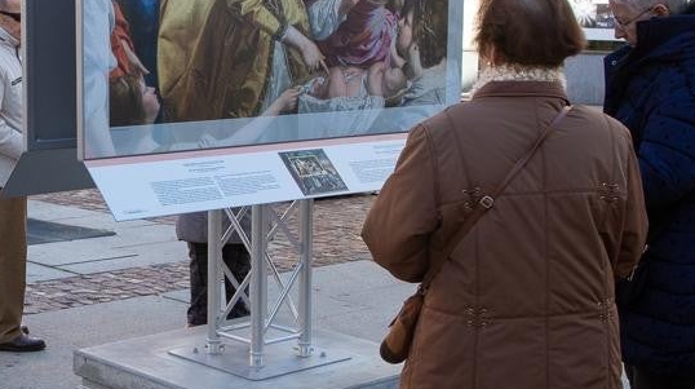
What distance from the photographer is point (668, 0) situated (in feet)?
13.5

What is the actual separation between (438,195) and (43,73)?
249 cm

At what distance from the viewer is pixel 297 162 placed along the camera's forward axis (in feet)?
17.8

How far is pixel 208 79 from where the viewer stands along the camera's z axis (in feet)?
16.9

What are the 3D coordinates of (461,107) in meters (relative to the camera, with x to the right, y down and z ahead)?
(0.26, -0.20, 3.07)

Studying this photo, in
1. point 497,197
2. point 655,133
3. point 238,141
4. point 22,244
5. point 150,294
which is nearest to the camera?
point 497,197

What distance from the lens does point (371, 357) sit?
5890mm

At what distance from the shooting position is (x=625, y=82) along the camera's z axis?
4171 mm

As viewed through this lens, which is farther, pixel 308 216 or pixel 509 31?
pixel 308 216

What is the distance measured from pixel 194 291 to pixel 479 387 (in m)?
4.19

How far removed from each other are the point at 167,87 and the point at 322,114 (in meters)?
0.87

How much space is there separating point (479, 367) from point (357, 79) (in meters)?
2.89

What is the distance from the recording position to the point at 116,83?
191 inches

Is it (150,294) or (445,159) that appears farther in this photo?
(150,294)

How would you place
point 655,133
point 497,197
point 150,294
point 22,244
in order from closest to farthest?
1. point 497,197
2. point 655,133
3. point 22,244
4. point 150,294

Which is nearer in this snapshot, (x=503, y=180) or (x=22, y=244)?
(x=503, y=180)

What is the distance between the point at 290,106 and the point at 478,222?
100 inches

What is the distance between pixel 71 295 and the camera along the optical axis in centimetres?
821

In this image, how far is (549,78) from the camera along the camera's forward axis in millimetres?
3124

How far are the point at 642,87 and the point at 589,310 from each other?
1.20m

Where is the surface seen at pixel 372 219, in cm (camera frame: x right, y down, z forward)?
(6, 6, 313)

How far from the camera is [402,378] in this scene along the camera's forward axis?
3196 mm

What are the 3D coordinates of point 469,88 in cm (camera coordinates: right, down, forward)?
(190, -167, 2070)
